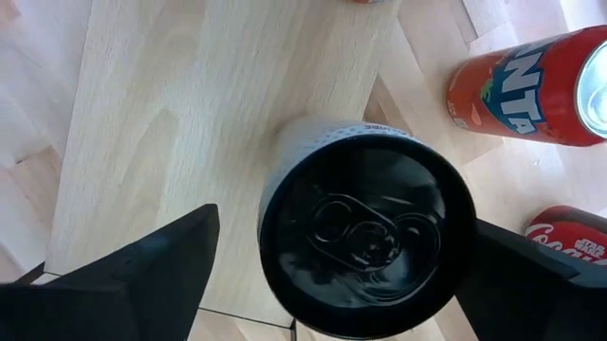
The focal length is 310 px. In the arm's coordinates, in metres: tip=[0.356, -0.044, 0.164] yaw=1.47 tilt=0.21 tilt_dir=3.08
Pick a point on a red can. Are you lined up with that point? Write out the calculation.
Red can: pixel (527, 91)
Going straight down, the gripper lands at: (331, 221)
Offset right in the image ≈ 0.117 m
Offset up in the image ≈ 0.052 m
Image right, in the arm's axes = (cos(yaw), sin(yaw)) = (cos(1.47), sin(1.47)) = (0.101, 0.995)
Image up, in the arm's axes = (-sin(yaw), cos(yaw)) = (-0.995, 0.101)
Move = offset right * image right + offset up * image up = 0.117 * (0.101, 0.995) + 0.052 * (-0.995, 0.101) = (-0.040, 0.122) m
New position = tip + move = (0.356, -0.044) + (-0.040, 0.122) = (0.316, 0.078) m
Distance to move = sqrt((-0.040)^2 + 0.122^2) = 0.128 m
Lined up (within 0.02 m)? 0.128 >= 0.02, so no
